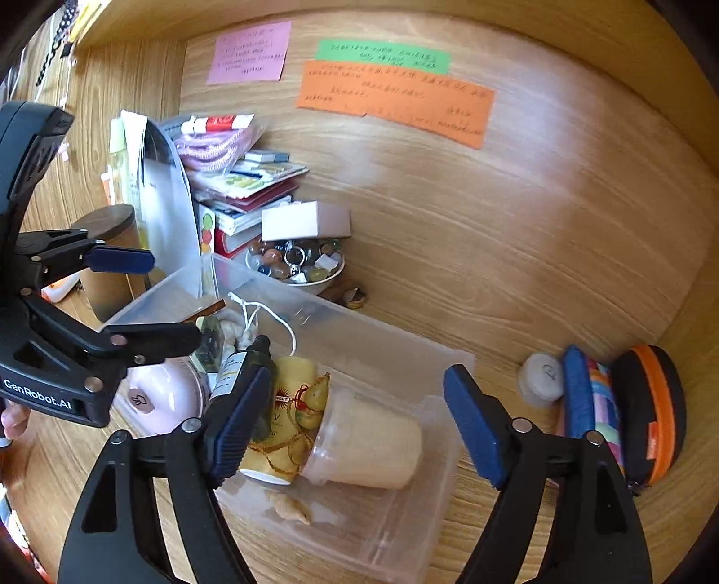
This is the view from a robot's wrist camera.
**What's the depth to the yellow tube at (288, 404)? Roughly is fine.**
~17 centimeters

**Depth-wise, which is further back, the white round puck at (542, 378) or the lidded plastic cup at (373, 440)?**
The white round puck

**Which is nearer to the camera, would you say: the small white box at (306, 220) or the pale shell at (290, 508)?**
The pale shell

**Which is further off, the blue pouch at (584, 400) or the small gourd charm at (315, 395)?**
The blue pouch

**Camera-to-surface at (423, 77) range? Roughly is fine.**
~19 centimeters

**Can you tell how far the surface at (269, 280) is from the camera? Roughly is fine.**
~22 centimeters

**Tell me the distance from the viewpoint to the surface at (268, 487). Roughly is fine.**
~16 centimeters

